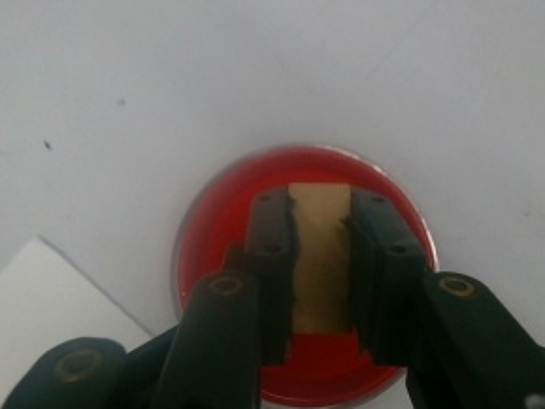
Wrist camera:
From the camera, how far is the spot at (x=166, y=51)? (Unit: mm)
152 millimetres.
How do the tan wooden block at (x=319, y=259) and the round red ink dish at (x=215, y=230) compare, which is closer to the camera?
The tan wooden block.
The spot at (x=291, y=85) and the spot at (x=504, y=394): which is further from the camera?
The spot at (x=291, y=85).
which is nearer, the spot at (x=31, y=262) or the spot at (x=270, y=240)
The spot at (x=270, y=240).
